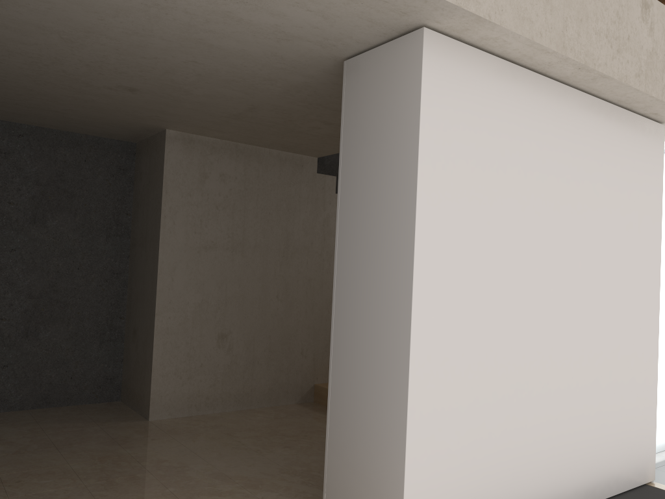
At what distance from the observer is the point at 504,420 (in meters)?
2.99

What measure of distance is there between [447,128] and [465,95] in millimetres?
218

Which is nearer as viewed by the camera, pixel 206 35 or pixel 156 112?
pixel 206 35

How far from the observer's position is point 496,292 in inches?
116

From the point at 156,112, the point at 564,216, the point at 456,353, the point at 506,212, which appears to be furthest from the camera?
the point at 156,112

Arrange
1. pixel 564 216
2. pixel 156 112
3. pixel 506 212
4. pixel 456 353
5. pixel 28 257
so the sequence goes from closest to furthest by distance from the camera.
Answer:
1. pixel 456 353
2. pixel 506 212
3. pixel 564 216
4. pixel 156 112
5. pixel 28 257

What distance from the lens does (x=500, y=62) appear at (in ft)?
9.72

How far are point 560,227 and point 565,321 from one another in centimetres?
55

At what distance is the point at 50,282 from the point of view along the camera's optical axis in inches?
203

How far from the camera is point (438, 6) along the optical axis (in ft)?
8.07

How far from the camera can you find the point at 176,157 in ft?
16.5

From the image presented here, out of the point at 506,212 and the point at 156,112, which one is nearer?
the point at 506,212

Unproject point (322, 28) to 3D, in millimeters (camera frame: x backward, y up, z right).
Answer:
(-2748, 1052, -48)

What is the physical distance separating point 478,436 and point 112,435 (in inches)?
116

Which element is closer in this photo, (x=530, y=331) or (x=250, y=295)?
(x=530, y=331)

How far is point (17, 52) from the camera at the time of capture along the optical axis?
3.28 meters

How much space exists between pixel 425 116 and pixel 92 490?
2.81 metres

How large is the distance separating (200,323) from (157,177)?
1346 millimetres

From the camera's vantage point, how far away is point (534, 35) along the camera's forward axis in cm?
278

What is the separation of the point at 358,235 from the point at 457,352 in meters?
0.75

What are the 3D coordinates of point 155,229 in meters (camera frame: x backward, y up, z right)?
(-5.04, 0.18, -1.55)

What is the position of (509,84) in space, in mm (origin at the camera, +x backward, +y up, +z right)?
(-3009, 863, 925)

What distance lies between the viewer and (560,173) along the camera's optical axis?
3290 mm
